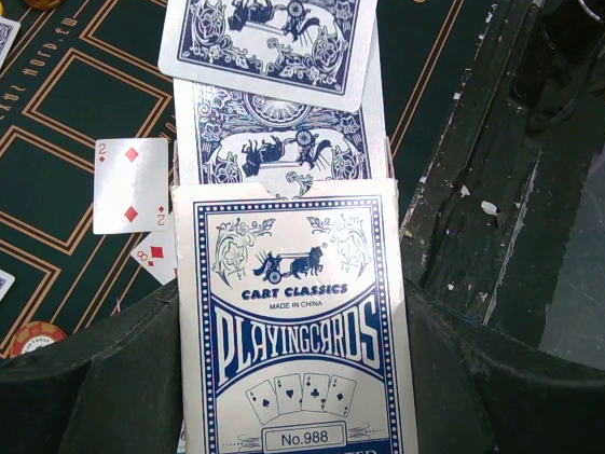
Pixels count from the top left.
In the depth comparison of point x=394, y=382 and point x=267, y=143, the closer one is point x=394, y=382.
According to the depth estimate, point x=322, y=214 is 12.3 centimeters from the camera.
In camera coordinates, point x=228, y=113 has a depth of 12.7 centimeters.
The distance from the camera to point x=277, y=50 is 13.2 centimeters.
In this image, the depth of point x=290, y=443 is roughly 11.2 centimeters.
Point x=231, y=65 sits 13.0 centimeters from the camera.
